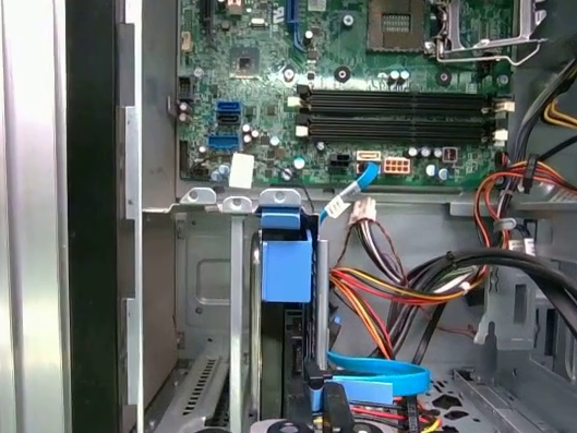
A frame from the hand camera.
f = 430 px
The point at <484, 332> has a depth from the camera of 0.287 m.
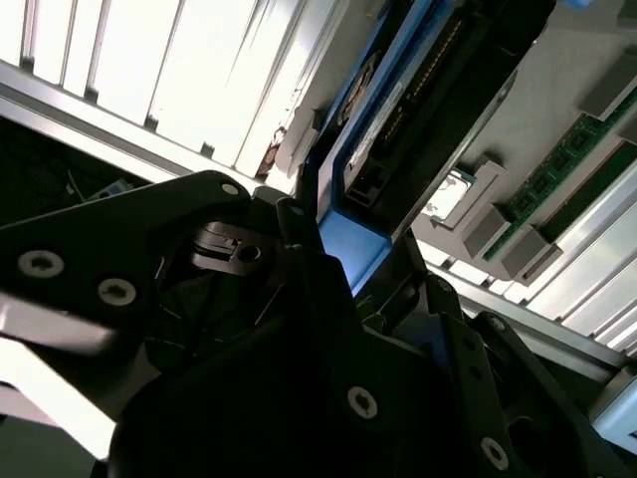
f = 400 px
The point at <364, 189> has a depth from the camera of 0.111 m.
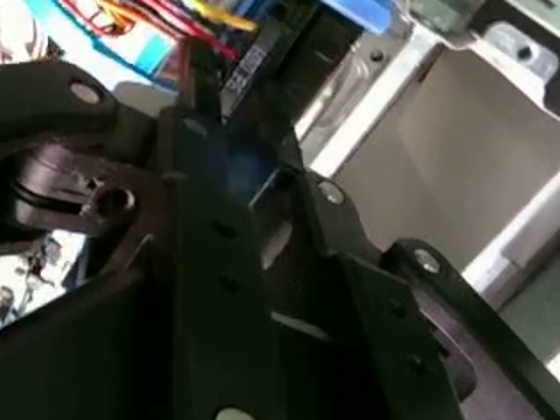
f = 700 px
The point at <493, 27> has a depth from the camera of 0.149 m.
